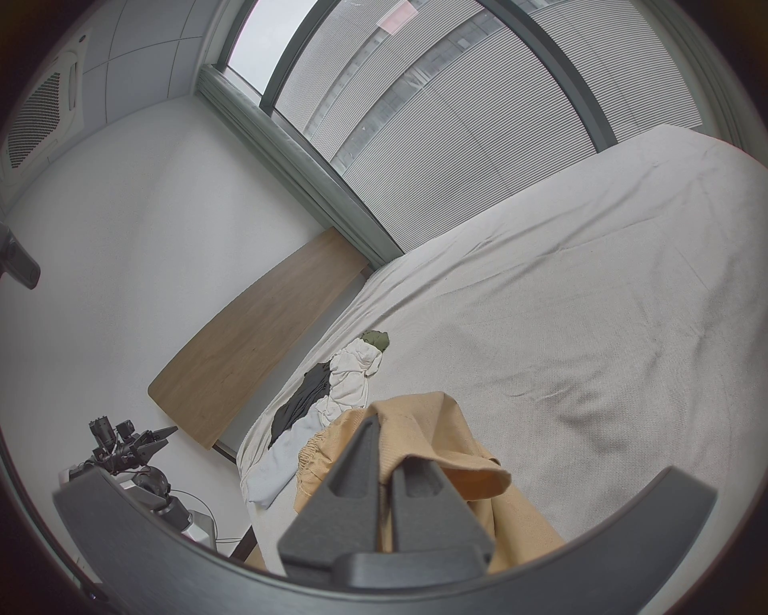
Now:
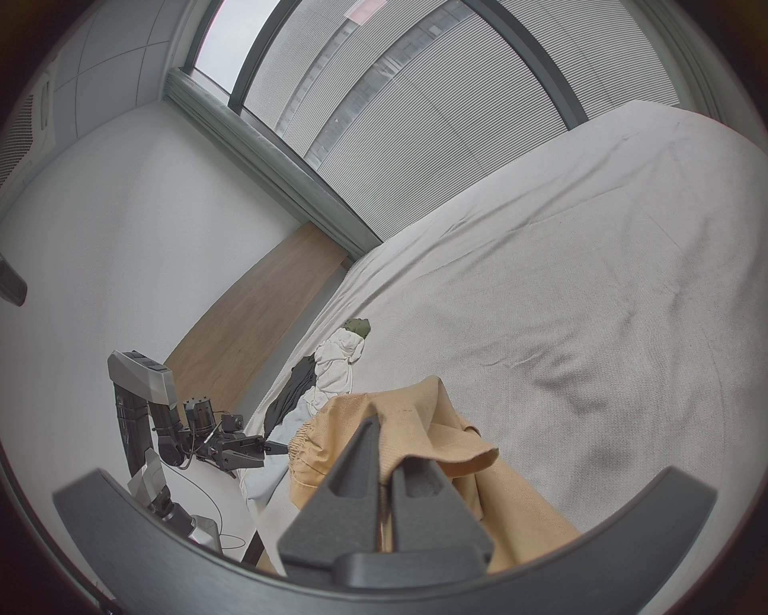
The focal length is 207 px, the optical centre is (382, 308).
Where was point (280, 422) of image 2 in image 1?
[289, 427]
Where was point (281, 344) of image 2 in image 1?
[295, 346]
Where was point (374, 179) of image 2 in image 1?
[400, 190]
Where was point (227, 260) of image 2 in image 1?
[249, 259]
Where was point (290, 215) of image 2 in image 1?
[314, 219]
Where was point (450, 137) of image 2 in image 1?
[479, 153]
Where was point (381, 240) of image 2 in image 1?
[402, 251]
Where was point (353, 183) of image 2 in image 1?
[378, 192]
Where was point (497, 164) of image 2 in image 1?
[525, 183]
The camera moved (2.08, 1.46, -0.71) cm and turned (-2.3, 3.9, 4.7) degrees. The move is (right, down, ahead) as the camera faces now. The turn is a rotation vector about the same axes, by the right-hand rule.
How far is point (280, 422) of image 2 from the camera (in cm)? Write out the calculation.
Same point in image 1: (289, 427)
Lens distortion: too large to triangulate
Depth ≈ 51.8 cm
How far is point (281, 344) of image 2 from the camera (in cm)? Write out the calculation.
Same point in image 1: (295, 346)
Lens distortion: small
Without the rotation = (295, 346) rotated by (2.3, -3.9, -4.7) degrees = (282, 346)
Disparity in y = 346 - 344 = 2 px, too small to triangulate
Depth ≈ 107.8 cm
